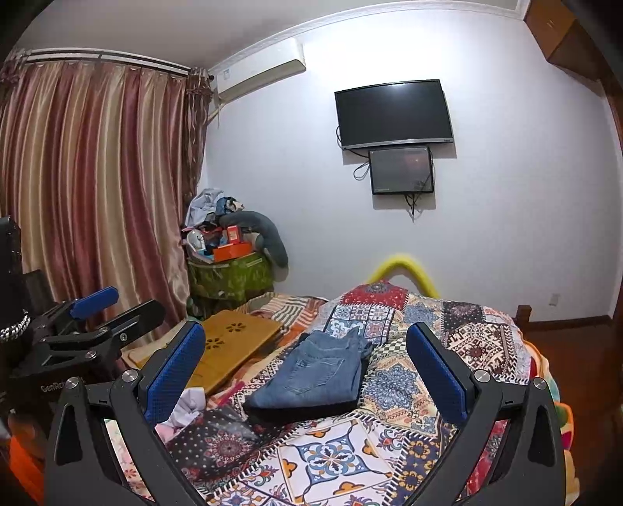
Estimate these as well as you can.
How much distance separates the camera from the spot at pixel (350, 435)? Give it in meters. About 0.31m
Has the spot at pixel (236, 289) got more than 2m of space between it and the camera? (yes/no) No
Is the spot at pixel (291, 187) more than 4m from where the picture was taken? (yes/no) No
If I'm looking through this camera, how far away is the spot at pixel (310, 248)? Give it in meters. About 1.81m
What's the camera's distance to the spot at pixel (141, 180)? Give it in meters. About 1.41m
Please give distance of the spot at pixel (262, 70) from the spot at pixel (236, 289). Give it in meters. About 1.72m
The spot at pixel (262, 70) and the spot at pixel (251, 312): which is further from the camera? The spot at pixel (262, 70)
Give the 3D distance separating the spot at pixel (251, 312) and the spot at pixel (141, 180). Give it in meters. About 1.28m
